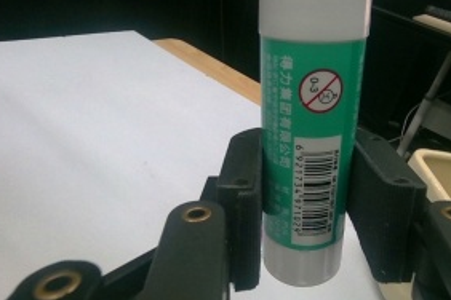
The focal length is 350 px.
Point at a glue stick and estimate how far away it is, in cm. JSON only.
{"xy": [314, 128], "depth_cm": 8.1}
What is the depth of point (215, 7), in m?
1.372
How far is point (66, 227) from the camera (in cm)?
25.9
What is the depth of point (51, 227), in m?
0.256
